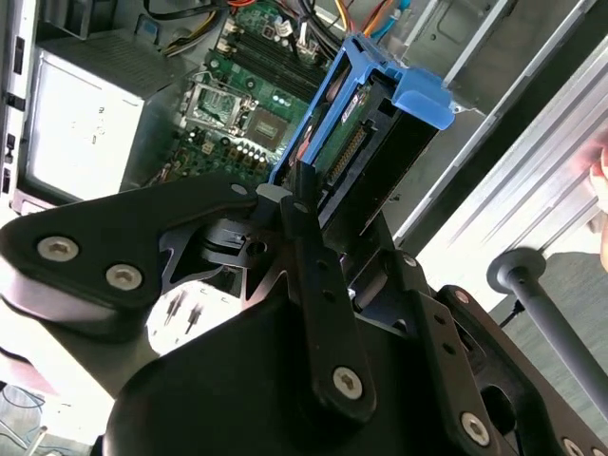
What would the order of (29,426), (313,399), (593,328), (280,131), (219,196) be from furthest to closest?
(29,426)
(593,328)
(280,131)
(219,196)
(313,399)

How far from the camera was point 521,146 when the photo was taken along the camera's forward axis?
0.45 m

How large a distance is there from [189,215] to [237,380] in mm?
43

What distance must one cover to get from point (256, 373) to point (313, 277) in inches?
1.03

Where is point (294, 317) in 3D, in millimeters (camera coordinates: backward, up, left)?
(-79, -19, 2)

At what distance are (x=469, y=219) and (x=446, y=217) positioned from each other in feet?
0.74

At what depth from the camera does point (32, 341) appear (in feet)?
0.22

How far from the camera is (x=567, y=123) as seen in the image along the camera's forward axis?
0.44m

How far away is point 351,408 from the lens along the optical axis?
6.0cm

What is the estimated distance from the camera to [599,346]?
5.874 feet

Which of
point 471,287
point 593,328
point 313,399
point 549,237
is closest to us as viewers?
point 313,399

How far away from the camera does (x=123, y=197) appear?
86mm

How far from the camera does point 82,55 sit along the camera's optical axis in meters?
0.29

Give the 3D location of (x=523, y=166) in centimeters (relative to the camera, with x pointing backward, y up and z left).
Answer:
(-46.5, 7.4, -27.6)

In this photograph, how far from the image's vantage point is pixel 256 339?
0.239 ft

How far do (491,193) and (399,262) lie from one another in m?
0.43

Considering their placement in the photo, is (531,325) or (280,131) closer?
(280,131)

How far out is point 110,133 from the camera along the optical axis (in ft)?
0.99

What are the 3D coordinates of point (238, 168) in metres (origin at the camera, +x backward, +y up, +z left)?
(-0.465, 0.071, 0.079)

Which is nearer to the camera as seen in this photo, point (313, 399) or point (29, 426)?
point (313, 399)

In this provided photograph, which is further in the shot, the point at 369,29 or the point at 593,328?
the point at 593,328

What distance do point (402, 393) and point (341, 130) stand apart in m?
0.09
